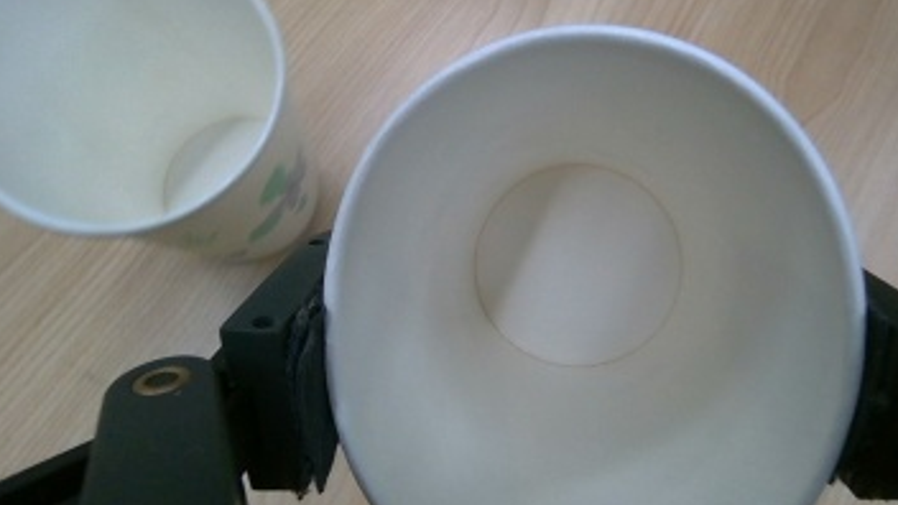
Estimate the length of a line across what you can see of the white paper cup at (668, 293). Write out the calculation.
Actual span ≈ 7.1 cm
Edges: (327, 293), (861, 293)
Apparent span = 861 - 327 = 534 px
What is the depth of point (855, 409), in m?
0.074
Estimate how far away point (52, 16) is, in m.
0.134
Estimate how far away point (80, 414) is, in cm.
18.0
